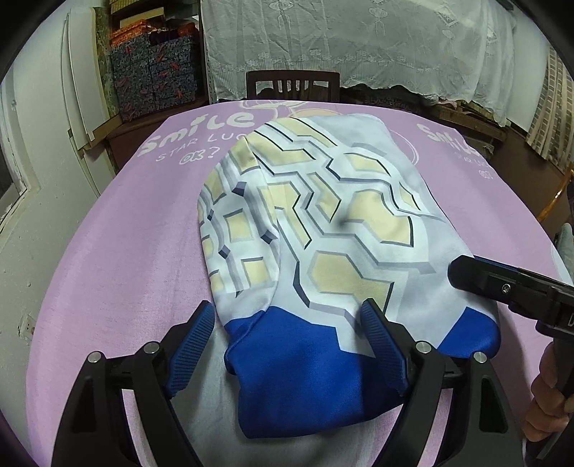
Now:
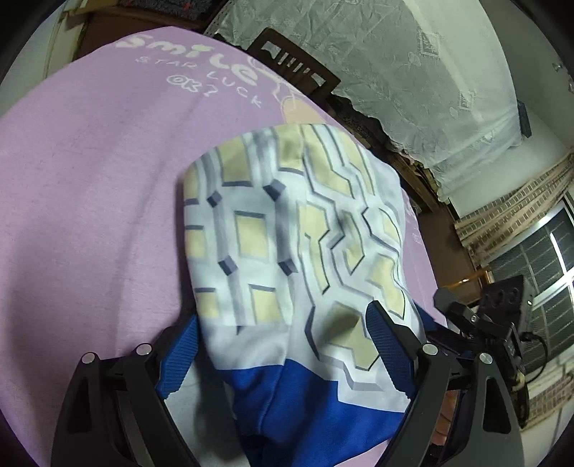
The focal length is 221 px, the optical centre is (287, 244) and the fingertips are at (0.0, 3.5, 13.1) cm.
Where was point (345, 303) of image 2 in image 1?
[327, 249]
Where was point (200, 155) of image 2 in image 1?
[199, 194]
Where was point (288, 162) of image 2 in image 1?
[247, 165]
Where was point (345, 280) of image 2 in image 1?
[325, 229]
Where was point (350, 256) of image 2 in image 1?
[325, 207]
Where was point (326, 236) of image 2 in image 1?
[298, 201]
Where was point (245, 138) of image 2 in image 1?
[217, 167]
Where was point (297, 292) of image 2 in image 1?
[281, 254]
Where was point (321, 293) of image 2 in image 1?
[303, 248]
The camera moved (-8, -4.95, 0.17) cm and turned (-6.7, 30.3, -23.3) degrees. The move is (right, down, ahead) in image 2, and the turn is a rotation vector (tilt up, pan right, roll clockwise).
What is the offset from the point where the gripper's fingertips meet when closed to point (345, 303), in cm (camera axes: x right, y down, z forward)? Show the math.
Same point in image 1: (327, 249)
Lens distortion: small
With the camera's turn undone = (327, 249) rotated by (6.7, -30.3, 23.3) degrees = (210, 214)
Disparity in x = 210 - 345 = -135 px
Pixels from centre = 210 - 287 = -77 px
Depth = (focal length * move right - pixels from centre * move ahead) / disparity = (221 * (-8) - (-77) * 0.17) / (-135) = (-1768 - (-13.09)) / (-135) = -1754.91 / (-135) = 13.0 cm
Right of the camera: about 3.6 cm
Down from the camera: about 3.7 cm
From the fingertips = (right, down, depth) - fingertips = (3.6, 3.7, 13.0) - (0.0, 3.5, 13.1) = (3.6, 0.2, -0.1) cm
Is that point where the fingertips would close? maybe
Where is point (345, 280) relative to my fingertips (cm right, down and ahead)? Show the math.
Same point in image 1: (325, 229)
Lens distortion: small
With the camera's turn undone = (325, 229) rotated by (6.7, -30.3, 23.3) degrees = (216, 194)
Disparity in x = 216 - 345 = -129 px
Pixels from centre = 216 - 287 = -71 px
Depth = (focal length * move right - pixels from centre * move ahead) / disparity = (221 * (-8) - (-71) * 0.17) / (-129) = (-1768 - (-12.07)) / (-129) = -1755.93 / (-129) = 13.6 cm
Right of the camera = (x - centre x) * depth / focal length = (345 - 287) * 13.6 / 221 = 3.6 cm
Down from the camera = (y - centre y) * depth / focal length = (280 - 244) * 13.6 / 221 = 2.2 cm
From the fingertips = (right, down, depth) - fingertips = (3.6, 2.2, 13.6) - (0.0, 3.5, 13.1) = (3.6, -1.3, 0.5) cm
Is that point where the fingertips would close? maybe
